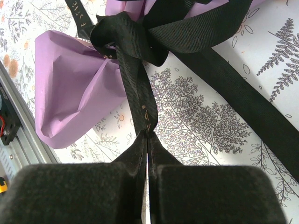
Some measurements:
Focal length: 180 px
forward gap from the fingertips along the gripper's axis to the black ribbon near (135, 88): 0.9 inches
